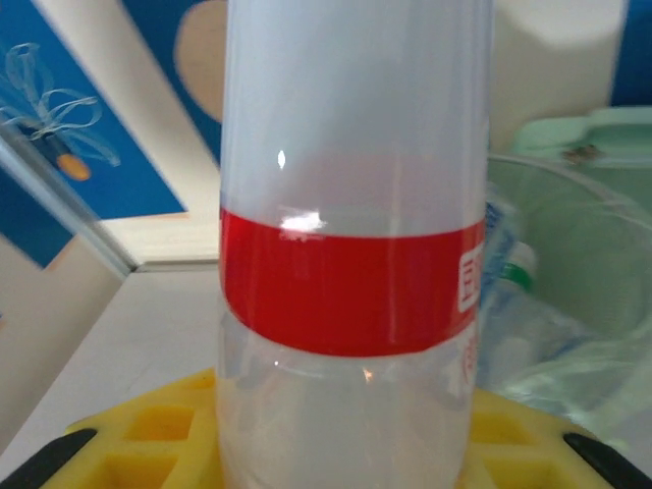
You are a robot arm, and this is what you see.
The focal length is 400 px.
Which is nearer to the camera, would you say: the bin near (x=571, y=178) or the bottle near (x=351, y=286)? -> the bottle
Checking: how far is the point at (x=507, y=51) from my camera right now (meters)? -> about 0.424 m
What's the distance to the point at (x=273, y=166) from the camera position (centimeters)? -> about 5.0 cm
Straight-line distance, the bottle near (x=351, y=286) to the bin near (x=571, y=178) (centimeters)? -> about 32.8 cm
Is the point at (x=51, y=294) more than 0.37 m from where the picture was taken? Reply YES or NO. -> YES
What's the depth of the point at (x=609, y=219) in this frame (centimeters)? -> about 28.1 cm
